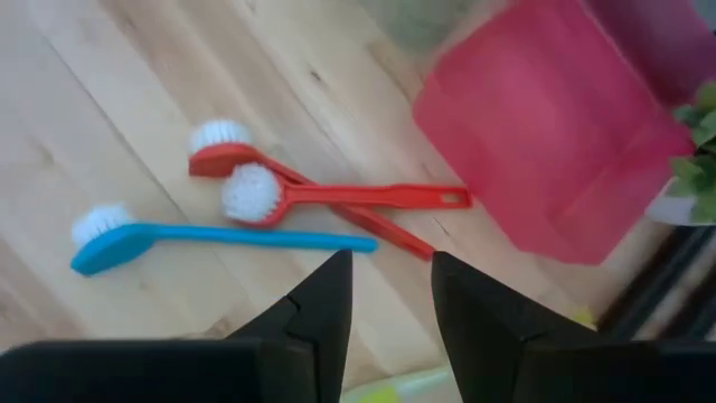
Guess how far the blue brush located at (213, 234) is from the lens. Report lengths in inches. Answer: 10.1 in
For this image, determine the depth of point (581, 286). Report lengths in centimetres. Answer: 33.2 cm
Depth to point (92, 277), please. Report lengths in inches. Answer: 9.8 in
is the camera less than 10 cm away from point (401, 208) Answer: No
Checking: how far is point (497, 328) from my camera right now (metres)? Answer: 0.066 m
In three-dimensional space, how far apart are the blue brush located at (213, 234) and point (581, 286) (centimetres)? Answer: 32.2 cm
